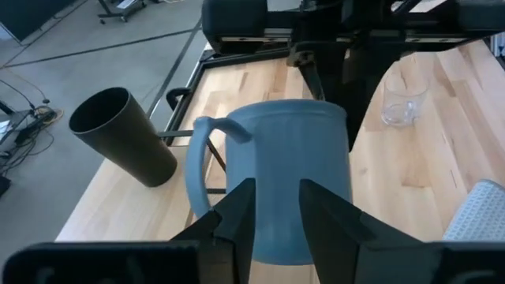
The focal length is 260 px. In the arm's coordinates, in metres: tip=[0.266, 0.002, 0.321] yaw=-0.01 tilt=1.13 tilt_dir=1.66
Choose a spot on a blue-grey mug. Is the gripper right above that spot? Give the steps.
Blue-grey mug: pixel (286, 145)
Going straight down, the gripper lands at: (287, 220)
Offset right in the image ≈ 0.006 m
Offset up in the image ≈ 0.033 m
Image right, in the arm's axes = (cos(yaw), sin(yaw)) = (cos(-0.01), sin(-0.01)) = (1.000, -0.010)
Image up, in the arm's axes = (-sin(yaw), cos(yaw)) = (0.010, 1.000)
Move = offset right × image right + offset up × image up = 0.006 × (1.000, -0.010) + 0.033 × (0.010, 1.000) = (0.006, 0.033) m
Target = tip + move = (0.266, 0.002) + (0.006, 0.033) = (0.272, 0.035) m
Distance to move = √(0.006² + 0.033²) = 0.034 m
Lined up (within 0.02 m)? 0.034 ≥ 0.02, so no
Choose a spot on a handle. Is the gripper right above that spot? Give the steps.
Handle: pixel (206, 123)
Going straight down, the gripper lands at: (287, 220)
Offset right in the image ≈ -0.030 m
Offset up in the image ≈ 0.032 m
Image right, in the arm's axes = (cos(yaw), sin(yaw)) = (cos(-0.01), sin(-0.01)) = (1.000, -0.010)
Image up, in the arm's axes = (-sin(yaw), cos(yaw)) = (0.010, 1.000)
Move = offset right × image right + offset up × image up = -0.030 × (1.000, -0.010) + 0.032 × (0.010, 1.000) = (-0.030, 0.032) m
Target = tip + move = (0.266, 0.002) + (-0.030, 0.032) = (0.236, 0.034) m
Distance to move = √((-0.030)² + 0.032²) = 0.044 m
Lined up (within 0.02 m)? 0.044 ≥ 0.02, so no
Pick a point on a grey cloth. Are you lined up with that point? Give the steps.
Grey cloth: pixel (477, 223)
Going straight down, the gripper lands at: (287, 220)
Offset right in the image ≈ 0.233 m
Offset up in the image ≈ 0.097 m
Image right, in the arm's axes = (cos(yaw), sin(yaw)) = (cos(-0.01), sin(-0.01)) = (1.000, -0.010)
Image up, in the arm's axes = (-sin(yaw), cos(yaw)) = (0.010, 1.000)
Move = offset right × image right + offset up × image up = 0.233 × (1.000, -0.010) + 0.097 × (0.010, 1.000) = (0.234, 0.095) m
Target = tip + move = (0.266, 0.002) + (0.234, 0.095) = (0.500, 0.097) m
Distance to move = √(0.234² + 0.095²) = 0.253 m
Lined up (within 0.02 m)? 0.253 ≥ 0.02, so no
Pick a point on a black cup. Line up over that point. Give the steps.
Black cup: pixel (109, 123)
Going straight down, the gripper lands at: (287, 220)
Offset right in the image ≈ -0.178 m
Offset up in the image ≈ 0.140 m
Image right, in the arm's axes = (cos(yaw), sin(yaw)) = (cos(-0.01), sin(-0.01)) = (1.000, -0.010)
Image up, in the arm's axes = (-sin(yaw), cos(yaw)) = (0.010, 1.000)
Move = offset right × image right + offset up × image up = -0.178 × (1.000, -0.010) + 0.140 × (0.010, 1.000) = (-0.177, 0.142) m
Target = tip + move = (0.266, 0.002) + (-0.177, 0.142) = (0.089, 0.144) m
Distance to move = √((-0.177)² + 0.142²) = 0.227 m
Lined up before moving (within 0.02 m)? 0.227 ≥ 0.02, so no
